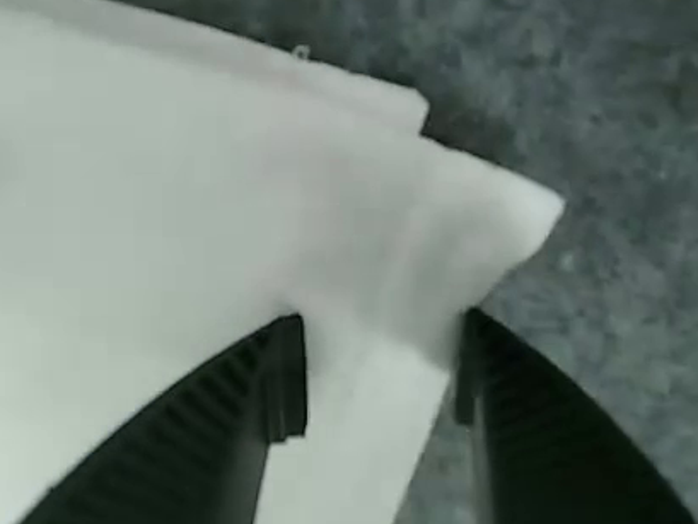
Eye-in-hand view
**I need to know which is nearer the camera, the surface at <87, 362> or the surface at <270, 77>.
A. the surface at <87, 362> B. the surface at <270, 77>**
B

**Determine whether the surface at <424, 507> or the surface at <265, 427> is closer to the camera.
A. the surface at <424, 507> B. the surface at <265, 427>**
B

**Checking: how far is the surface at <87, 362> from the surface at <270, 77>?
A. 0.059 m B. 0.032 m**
A

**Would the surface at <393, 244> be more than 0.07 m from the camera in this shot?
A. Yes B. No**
A

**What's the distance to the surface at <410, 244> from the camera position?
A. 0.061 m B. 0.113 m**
B

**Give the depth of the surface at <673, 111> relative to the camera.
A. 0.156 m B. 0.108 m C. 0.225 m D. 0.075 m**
B

